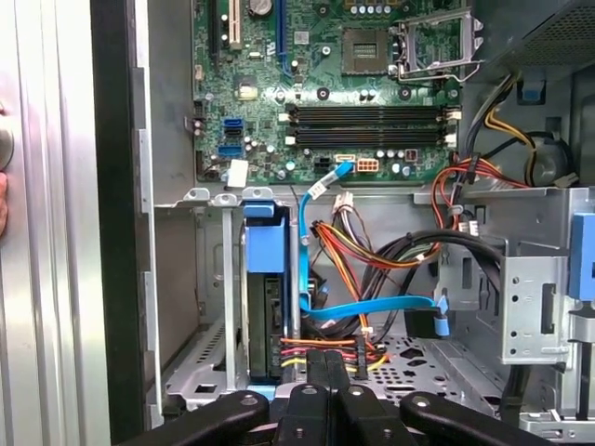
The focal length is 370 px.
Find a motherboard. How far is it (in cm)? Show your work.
Location: (300, 93)
Opposite edges: (193, 91), (459, 91)
Size in the image = 459 - 193 = 266 px
Actual size ~ 24.5 cm
Depth = focal length * actual size / size in the image = 370 * 24.5 / 266 = 34.1 cm
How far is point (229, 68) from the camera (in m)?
0.340
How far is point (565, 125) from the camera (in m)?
0.342
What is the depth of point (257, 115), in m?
0.342
